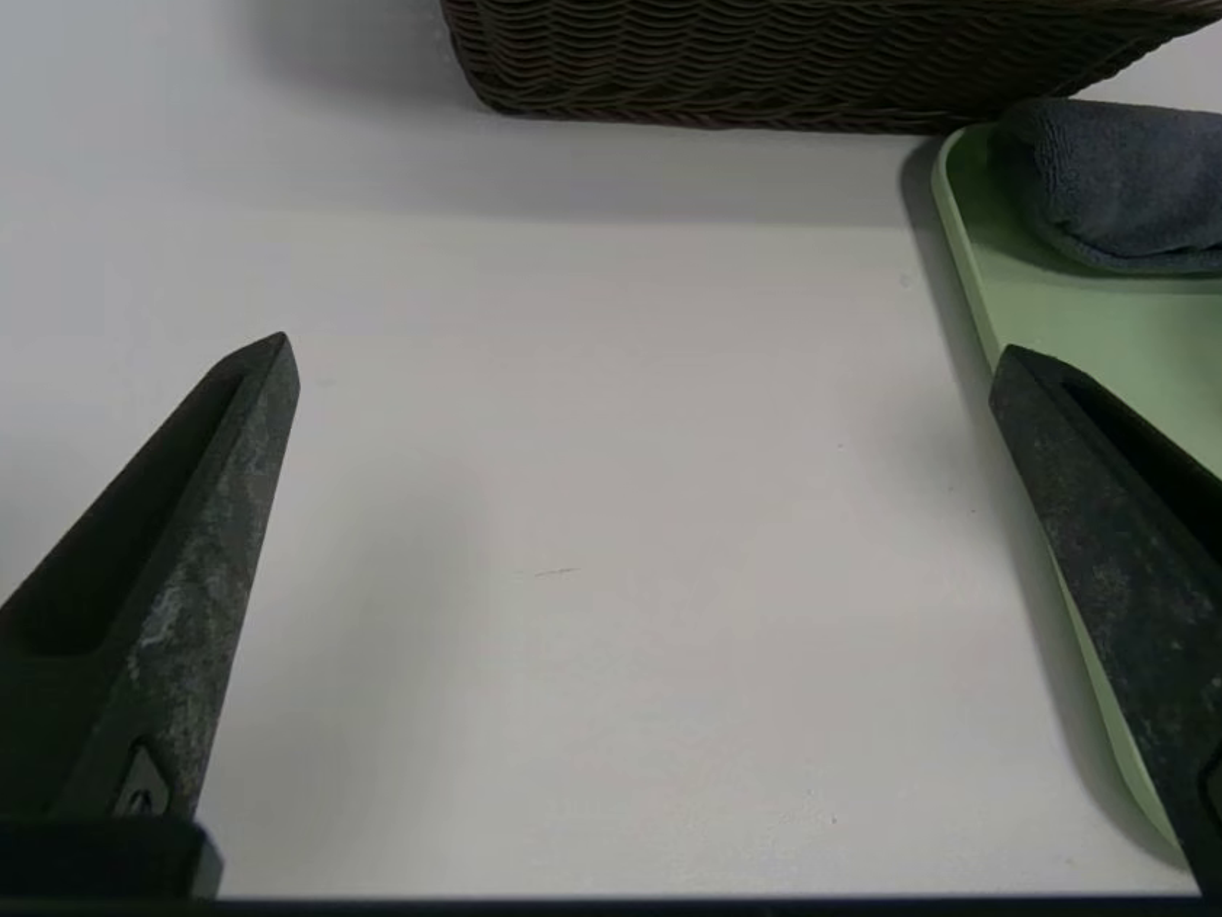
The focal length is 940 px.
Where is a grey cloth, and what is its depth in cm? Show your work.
Position in the image: (1160, 192)
Edges: (1177, 271), (1191, 112)
Size in pixels = sqrt((1191 - 1177)^2 + (271 - 112)^2) = 160 px
True size: about 5.5 cm
Distance from the camera = focal length * true size / size in pixels = 940 * 5.5 / 160 = 32.3 cm
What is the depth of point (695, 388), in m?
0.300
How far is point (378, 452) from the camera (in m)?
0.274
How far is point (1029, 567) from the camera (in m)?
0.281
